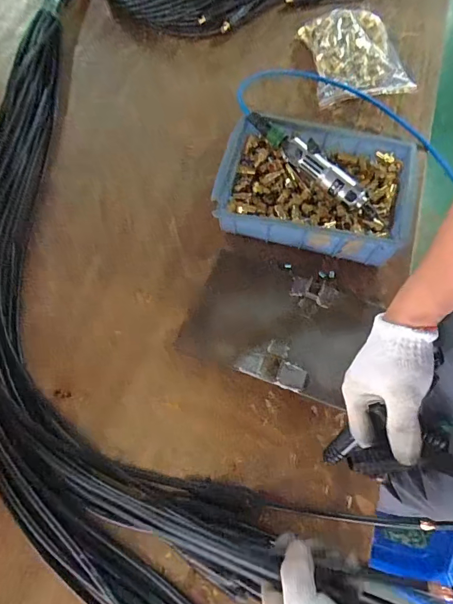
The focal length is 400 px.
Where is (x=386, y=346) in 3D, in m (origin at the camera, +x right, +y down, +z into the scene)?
(0.158, 0.044, 0.397)

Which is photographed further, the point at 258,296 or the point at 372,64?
the point at 372,64

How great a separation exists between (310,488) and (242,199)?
450 mm

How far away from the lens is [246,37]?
2.848 feet

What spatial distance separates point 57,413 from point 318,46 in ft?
2.771

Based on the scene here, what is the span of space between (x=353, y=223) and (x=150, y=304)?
34.4 cm

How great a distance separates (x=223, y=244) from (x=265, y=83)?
1.111 ft

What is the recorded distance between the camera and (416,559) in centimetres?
80.8

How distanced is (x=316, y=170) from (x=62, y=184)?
0.460 m

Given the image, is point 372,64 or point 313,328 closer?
point 313,328

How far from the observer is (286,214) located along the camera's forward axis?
665 mm

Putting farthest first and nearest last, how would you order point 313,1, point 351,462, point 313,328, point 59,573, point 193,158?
point 313,1, point 193,158, point 313,328, point 59,573, point 351,462

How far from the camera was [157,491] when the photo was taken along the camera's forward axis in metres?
0.516

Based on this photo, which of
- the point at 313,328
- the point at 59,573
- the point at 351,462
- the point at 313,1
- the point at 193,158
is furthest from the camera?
the point at 313,1

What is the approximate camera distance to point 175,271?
666 millimetres

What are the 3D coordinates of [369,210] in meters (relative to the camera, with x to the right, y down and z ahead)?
(0.226, -0.145, 0.634)

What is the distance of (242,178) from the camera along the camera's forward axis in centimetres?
68.0

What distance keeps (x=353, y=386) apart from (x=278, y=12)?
2.948ft

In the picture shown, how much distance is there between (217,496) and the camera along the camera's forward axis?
0.517 m

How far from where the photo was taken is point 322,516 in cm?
50.7

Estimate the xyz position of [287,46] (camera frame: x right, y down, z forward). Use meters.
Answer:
(0.134, -0.558, 0.878)

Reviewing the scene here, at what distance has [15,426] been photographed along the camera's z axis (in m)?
0.528

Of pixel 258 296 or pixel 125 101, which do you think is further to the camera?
pixel 125 101
